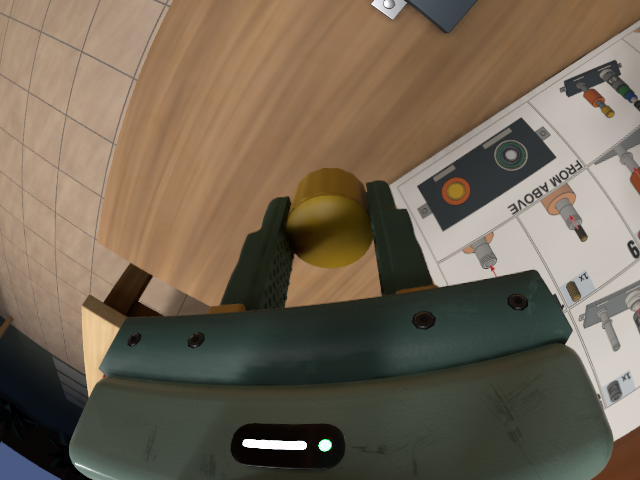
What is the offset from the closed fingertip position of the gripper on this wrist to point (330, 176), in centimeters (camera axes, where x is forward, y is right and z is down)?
(-1.6, -0.1, -1.1)

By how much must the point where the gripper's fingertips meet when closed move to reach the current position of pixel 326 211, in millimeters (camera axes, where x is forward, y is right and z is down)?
(-30, -3, 5)

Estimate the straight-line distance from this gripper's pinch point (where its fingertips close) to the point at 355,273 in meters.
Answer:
0.239

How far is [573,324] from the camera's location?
0.566ft

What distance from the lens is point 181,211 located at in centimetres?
33.8

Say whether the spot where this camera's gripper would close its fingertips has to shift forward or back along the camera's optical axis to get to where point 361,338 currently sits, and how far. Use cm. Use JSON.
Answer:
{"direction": "back", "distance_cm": 9.4}

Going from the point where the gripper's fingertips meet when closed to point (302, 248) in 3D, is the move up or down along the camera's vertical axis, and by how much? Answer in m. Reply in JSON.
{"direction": "down", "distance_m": 0.020}

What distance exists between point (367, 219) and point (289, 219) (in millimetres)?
32

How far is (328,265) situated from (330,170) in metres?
0.043

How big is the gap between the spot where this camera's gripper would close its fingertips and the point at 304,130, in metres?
0.156

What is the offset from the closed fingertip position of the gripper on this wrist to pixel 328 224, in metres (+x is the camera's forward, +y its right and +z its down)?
(-0.027, -0.002, 0.010)

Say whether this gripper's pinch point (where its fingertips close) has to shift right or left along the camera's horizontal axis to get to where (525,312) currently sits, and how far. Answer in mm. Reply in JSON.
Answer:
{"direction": "right", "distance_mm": 36}

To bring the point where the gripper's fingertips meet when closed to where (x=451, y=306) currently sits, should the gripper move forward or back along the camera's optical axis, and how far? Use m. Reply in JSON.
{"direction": "back", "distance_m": 0.093}

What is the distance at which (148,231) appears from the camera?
0.358m

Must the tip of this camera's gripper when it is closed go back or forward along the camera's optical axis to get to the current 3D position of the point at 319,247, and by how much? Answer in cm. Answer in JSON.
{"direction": "back", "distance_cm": 2.0}

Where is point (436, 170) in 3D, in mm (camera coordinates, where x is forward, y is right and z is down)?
(276, 110, -66)

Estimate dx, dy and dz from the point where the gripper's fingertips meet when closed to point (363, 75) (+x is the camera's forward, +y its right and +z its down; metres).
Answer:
(0.095, 0.033, -0.128)

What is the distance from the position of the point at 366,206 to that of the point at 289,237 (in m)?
0.035

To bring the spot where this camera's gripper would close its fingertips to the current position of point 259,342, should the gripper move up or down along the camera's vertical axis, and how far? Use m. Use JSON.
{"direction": "down", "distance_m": 0.038}

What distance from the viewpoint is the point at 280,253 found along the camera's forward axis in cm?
12.1
